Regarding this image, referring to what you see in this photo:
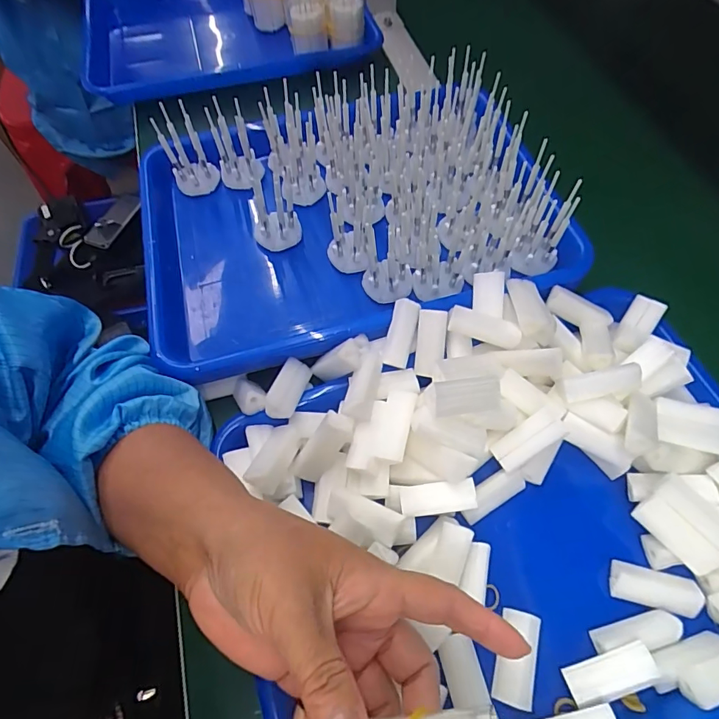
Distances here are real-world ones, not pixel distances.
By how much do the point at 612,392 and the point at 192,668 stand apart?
0.299 m

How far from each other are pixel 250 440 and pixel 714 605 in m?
0.286

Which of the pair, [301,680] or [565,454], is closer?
[301,680]

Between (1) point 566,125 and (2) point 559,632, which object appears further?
(1) point 566,125

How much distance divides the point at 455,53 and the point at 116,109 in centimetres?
74.4

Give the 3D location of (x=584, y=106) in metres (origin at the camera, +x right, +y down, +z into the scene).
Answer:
(0.597, -0.672, 1.231)

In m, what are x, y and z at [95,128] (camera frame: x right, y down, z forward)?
(-0.505, -0.442, 0.888)

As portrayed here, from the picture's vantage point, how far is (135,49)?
619 mm

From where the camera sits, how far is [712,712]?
227mm

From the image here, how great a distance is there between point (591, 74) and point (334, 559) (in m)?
1.442

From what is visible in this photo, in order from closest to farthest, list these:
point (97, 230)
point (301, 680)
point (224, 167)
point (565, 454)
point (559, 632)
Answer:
point (301, 680)
point (559, 632)
point (565, 454)
point (224, 167)
point (97, 230)

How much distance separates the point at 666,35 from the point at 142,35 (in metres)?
1.189

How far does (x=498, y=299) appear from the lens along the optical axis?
31.6 cm

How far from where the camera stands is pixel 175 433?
0.280 m

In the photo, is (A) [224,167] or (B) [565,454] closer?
(B) [565,454]

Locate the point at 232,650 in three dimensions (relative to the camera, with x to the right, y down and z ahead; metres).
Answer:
(-0.056, 0.129, 0.205)

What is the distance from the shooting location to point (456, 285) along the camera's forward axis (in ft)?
1.152

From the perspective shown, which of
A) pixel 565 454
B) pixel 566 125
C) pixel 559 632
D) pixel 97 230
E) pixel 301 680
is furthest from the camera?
pixel 566 125

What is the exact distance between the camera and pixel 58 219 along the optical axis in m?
0.843

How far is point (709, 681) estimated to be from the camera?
23.5cm

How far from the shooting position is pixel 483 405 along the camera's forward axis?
0.280 m

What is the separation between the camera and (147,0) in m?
0.602
